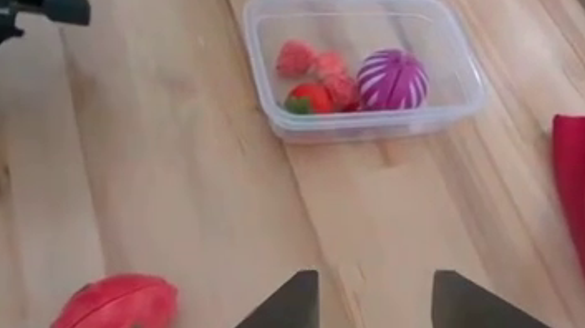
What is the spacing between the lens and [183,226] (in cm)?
36.5

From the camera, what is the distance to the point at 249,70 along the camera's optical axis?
0.44 m

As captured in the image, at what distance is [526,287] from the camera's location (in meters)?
0.38

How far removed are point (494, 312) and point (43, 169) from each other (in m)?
0.35

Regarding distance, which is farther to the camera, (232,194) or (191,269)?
(232,194)

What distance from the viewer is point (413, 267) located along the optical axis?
14.75 inches

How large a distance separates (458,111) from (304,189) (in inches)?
4.97

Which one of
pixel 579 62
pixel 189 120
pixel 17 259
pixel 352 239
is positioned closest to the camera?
pixel 17 259

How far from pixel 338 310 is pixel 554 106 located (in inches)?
11.35

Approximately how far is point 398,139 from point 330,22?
12.9 centimetres

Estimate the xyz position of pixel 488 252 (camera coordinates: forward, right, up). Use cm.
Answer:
(39.0, 14.7, -6.7)

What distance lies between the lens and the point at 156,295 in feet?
0.99

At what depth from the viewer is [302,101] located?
0.39 m

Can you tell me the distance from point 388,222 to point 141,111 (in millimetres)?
199

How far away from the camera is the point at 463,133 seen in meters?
0.45

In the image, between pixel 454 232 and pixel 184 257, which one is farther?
pixel 454 232

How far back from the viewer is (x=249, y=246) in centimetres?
36.5

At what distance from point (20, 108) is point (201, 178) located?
13.6 centimetres

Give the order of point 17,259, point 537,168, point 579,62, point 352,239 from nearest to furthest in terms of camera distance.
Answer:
1. point 17,259
2. point 352,239
3. point 537,168
4. point 579,62

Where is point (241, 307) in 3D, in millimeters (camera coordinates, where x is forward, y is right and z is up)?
(342, -33, -92)

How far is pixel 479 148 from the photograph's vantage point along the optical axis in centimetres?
44.0

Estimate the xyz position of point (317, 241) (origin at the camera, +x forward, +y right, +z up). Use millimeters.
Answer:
(374, 18, -54)

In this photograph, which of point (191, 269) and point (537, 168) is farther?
point (537, 168)
